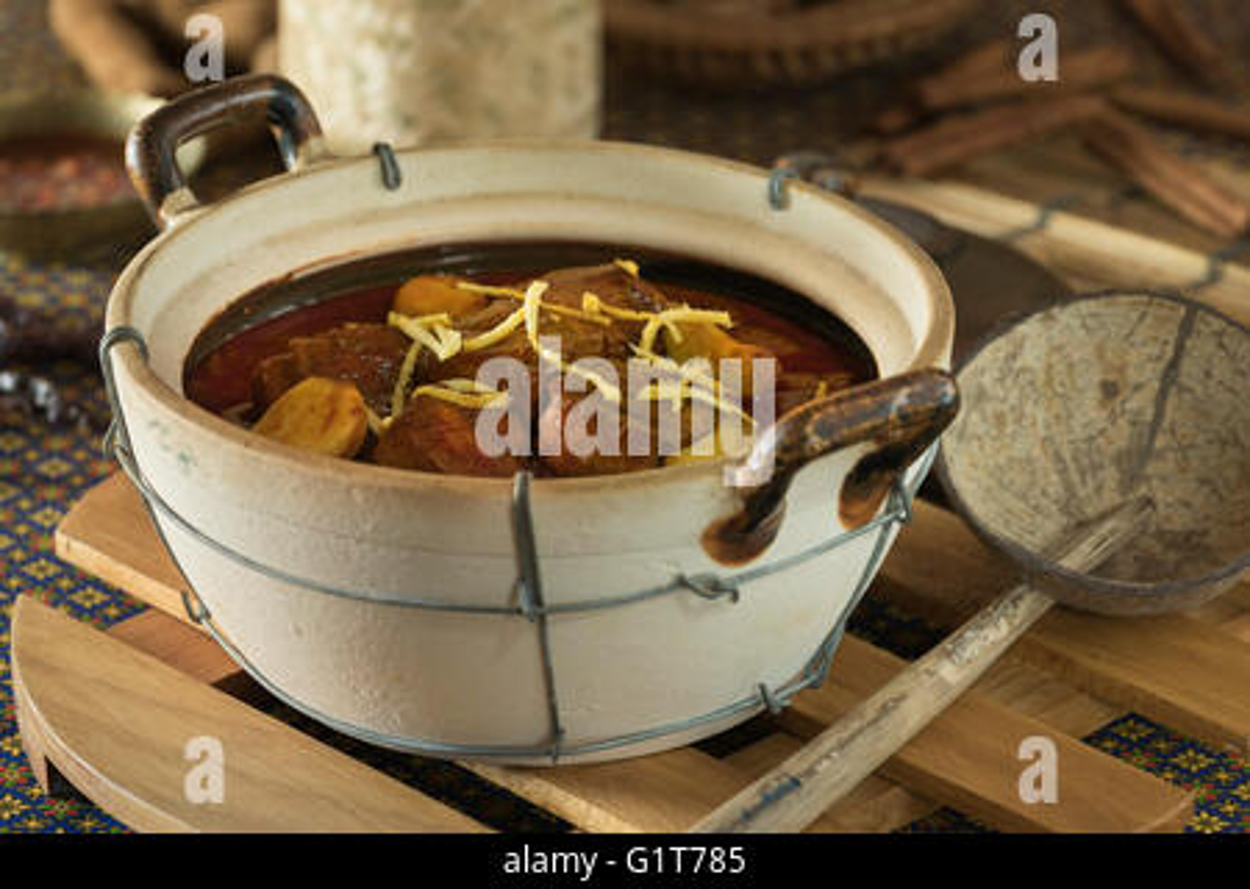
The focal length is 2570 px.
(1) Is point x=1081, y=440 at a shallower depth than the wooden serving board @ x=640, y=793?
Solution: no
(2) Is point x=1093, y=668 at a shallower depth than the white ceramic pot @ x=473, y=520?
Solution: no
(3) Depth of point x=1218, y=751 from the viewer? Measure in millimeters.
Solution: 658
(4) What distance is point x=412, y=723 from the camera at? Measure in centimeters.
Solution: 60.3
